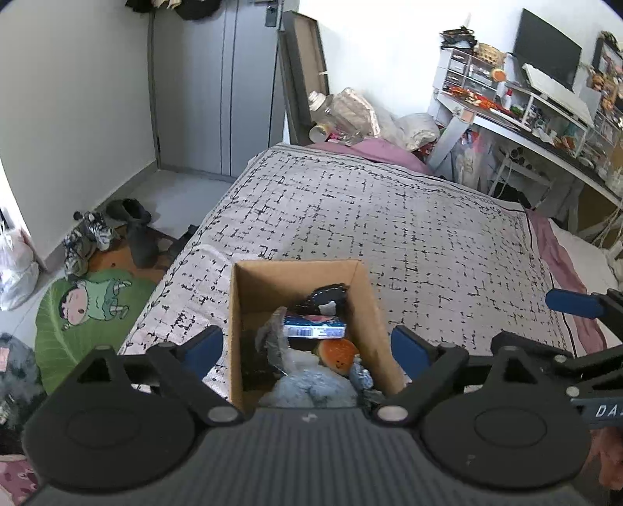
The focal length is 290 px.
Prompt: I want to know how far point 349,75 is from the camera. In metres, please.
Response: approximately 1.034 m

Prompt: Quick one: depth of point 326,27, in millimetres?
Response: approximately 905 mm

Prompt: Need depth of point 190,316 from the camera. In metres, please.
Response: approximately 0.362 m

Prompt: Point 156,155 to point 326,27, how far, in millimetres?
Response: approximately 1184 mm

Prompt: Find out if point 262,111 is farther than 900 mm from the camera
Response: yes

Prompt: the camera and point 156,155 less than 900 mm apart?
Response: no

